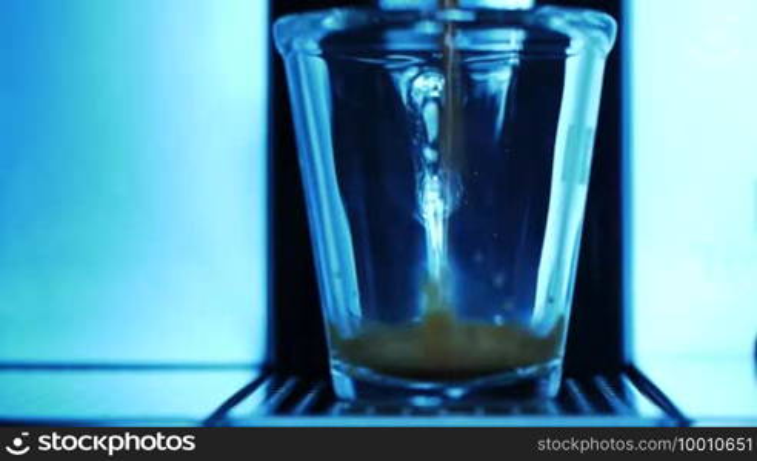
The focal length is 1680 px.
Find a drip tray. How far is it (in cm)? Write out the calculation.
Pixel: (548, 412)
Endpoints: (206, 421), (673, 407)
Span in pixels = √((673 − 206)² + (421 − 407)²) = 467 px
Physical span ≈ 9.5 cm
Depth = focal length × physical span ÷ span in pixels = 1680 × 9.5 ÷ 467 = 34.2 cm
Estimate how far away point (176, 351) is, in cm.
41.0
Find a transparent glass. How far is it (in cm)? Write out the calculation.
Pixel: (446, 189)
Endpoints: (440, 398), (446, 11)
Span in pixels = √((446 − 440)² + (398 − 11)²) = 387 px
Physical span ≈ 8.2 cm
Depth = focal length × physical span ÷ span in pixels = 1680 × 8.2 ÷ 387 = 35.6 cm
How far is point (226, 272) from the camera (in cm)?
40.9
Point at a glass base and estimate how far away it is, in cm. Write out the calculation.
Pixel: (445, 391)
Endpoints: (334, 388), (559, 384)
Span in pixels = √((559 − 334)² + (388 − 384)²) = 225 px
Physical span ≈ 4.6 cm
Depth = focal length × physical span ÷ span in pixels = 1680 × 4.6 ÷ 225 = 34.3 cm
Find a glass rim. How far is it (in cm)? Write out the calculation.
Pixel: (505, 17)
Endpoints: (274, 26), (616, 23)
Span in pixels = √((616 − 274)² + (26 − 23)²) = 342 px
Physical span ≈ 7.1 cm
Depth = focal length × physical span ÷ span in pixels = 1680 × 7.1 ÷ 342 = 34.9 cm
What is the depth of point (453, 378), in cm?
34.2
